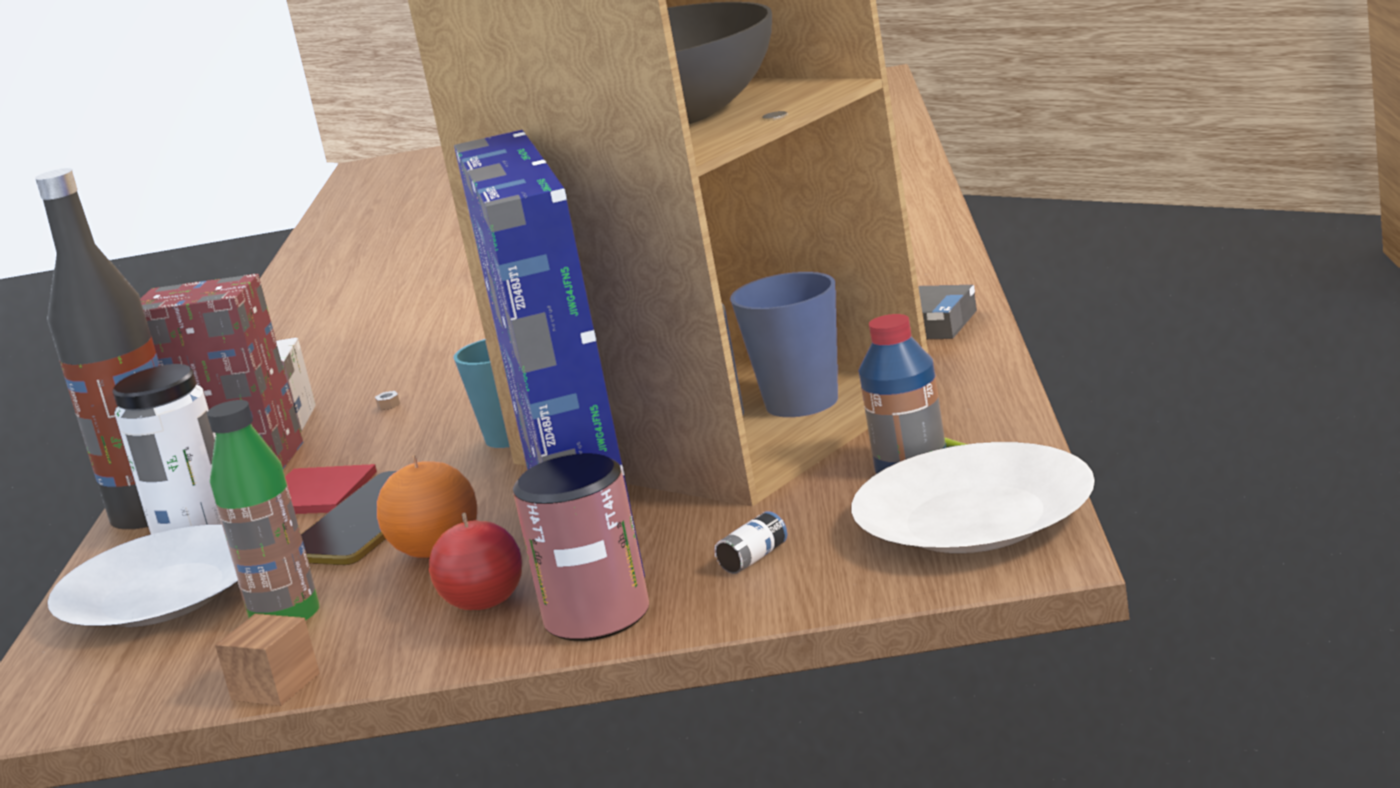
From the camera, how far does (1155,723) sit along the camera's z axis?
9.332ft

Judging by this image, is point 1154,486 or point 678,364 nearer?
point 678,364

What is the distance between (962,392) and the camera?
169.3cm

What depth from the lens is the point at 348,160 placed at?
22.951ft

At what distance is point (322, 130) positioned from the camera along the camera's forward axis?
23.048 ft

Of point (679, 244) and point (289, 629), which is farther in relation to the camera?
point (679, 244)

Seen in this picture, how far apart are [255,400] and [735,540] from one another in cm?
53.6

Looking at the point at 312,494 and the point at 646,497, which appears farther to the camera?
the point at 312,494

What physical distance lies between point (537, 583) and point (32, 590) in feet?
9.429

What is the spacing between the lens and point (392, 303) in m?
2.220

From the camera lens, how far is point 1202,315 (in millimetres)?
4256

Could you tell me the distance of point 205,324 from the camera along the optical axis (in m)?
1.758

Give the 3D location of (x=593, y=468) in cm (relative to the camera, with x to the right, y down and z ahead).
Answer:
(-7.1, 5.0, 138.8)

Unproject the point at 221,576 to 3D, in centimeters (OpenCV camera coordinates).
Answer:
(-37.0, 14.1, 160.2)

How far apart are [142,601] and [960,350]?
709 mm

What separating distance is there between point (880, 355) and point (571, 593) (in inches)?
12.20

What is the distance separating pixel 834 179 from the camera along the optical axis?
5.552 ft

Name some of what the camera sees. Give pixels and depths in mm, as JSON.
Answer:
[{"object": "tile", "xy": [325, 486], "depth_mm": 1731}, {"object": "battery", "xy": [750, 542], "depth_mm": 1449}]
